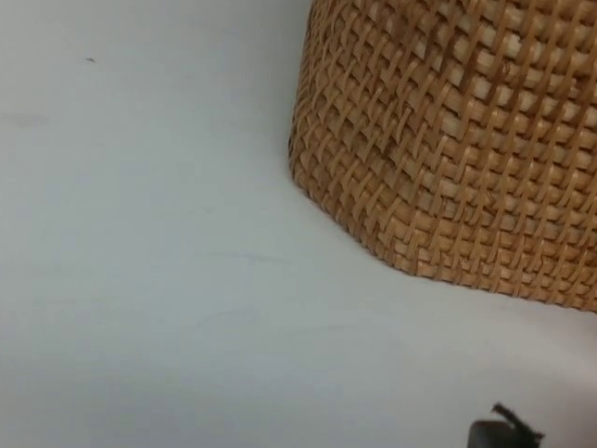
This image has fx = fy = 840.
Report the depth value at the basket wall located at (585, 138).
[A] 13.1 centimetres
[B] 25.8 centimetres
B
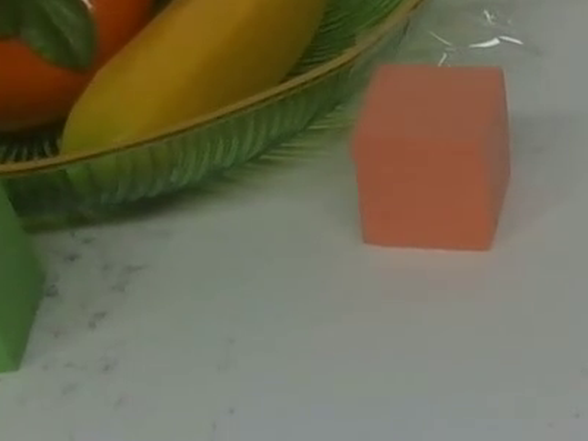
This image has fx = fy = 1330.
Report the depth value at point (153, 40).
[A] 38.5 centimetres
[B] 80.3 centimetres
A
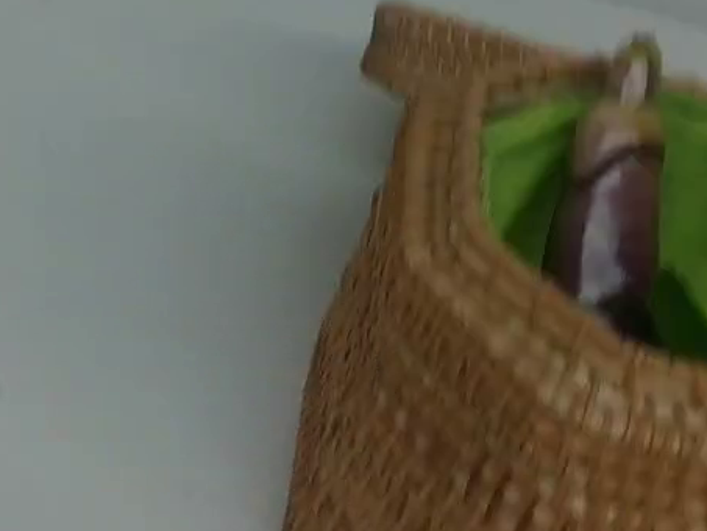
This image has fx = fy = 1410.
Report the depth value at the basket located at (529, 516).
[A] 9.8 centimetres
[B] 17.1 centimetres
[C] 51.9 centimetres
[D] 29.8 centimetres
D
